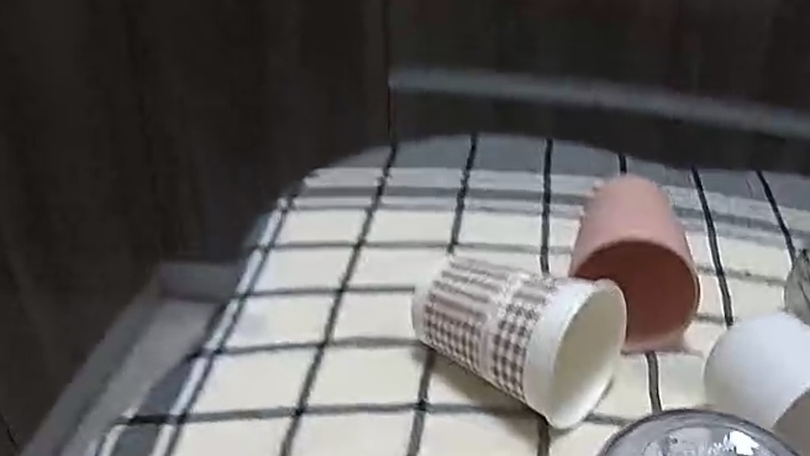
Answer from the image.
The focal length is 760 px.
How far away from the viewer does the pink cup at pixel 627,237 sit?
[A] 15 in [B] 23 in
A

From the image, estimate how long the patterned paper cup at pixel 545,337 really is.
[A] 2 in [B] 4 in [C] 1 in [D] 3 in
B

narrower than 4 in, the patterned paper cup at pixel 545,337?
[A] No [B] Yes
B

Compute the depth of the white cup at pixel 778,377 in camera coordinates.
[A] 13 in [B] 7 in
A

